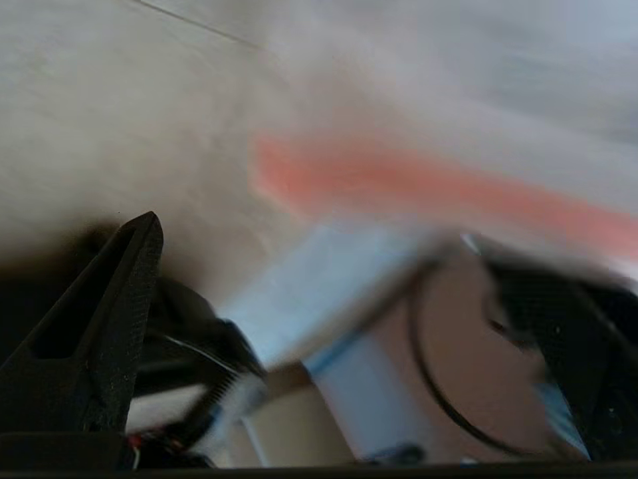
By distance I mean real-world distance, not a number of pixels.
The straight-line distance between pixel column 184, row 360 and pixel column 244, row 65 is 33.1 cm.
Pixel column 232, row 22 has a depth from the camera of 41.5 cm.
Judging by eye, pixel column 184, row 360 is 47.5 cm from the camera.
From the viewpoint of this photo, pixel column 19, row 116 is 38.0 cm away.
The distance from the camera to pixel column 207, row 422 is 54.1 cm.
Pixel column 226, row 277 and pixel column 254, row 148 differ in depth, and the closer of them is pixel column 254, row 148.
